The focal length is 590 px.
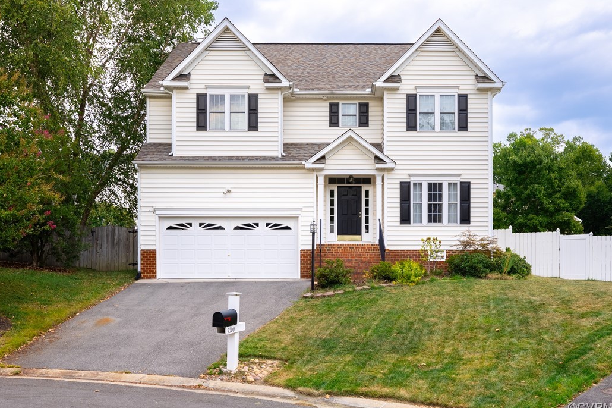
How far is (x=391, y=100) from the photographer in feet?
66.8

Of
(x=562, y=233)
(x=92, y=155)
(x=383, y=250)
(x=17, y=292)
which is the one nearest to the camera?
(x=17, y=292)

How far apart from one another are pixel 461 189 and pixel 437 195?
87 centimetres

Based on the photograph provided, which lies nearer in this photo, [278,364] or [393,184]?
[278,364]

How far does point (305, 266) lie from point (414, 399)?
11.4 metres

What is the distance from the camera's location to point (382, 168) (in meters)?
20.0

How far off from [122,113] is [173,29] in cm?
456

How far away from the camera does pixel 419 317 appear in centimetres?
1249

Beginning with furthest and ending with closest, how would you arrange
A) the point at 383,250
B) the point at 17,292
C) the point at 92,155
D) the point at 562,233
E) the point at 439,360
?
1. the point at 562,233
2. the point at 92,155
3. the point at 383,250
4. the point at 17,292
5. the point at 439,360

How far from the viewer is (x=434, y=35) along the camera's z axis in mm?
20335

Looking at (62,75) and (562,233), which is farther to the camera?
(562,233)

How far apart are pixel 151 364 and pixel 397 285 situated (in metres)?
8.10

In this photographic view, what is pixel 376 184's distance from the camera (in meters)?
20.5

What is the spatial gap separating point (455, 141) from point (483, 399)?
528 inches

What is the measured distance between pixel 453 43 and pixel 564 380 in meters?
14.4

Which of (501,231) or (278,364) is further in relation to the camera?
(501,231)

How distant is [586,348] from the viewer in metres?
9.61

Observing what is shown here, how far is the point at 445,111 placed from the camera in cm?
2041

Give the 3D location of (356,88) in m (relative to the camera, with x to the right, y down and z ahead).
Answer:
(1.87, -4.23, 21.58)

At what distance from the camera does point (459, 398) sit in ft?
26.9

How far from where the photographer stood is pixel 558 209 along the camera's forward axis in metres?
38.0

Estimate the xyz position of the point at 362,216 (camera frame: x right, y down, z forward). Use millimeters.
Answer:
(2029, 461, 21163)

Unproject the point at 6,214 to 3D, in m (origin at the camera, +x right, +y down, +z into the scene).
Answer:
(-6.44, 0.22, 12.64)
